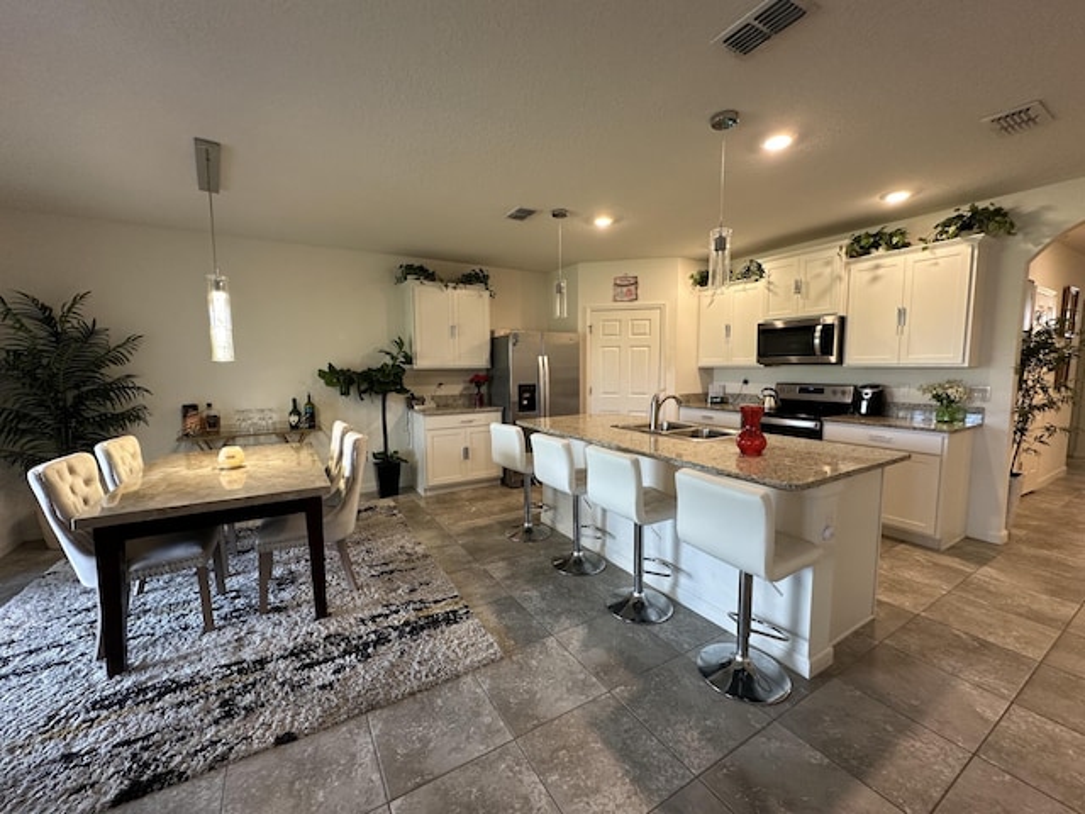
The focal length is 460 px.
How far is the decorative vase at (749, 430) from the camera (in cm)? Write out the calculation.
Opposite edges: (751, 403), (751, 457)
Real size ≈ 26.7 cm
Size in pixels = 457 - 403 = 54 px
Depth = focal length × real size / size in pixels = 460 × 26.7 / 54 = 227.4 cm
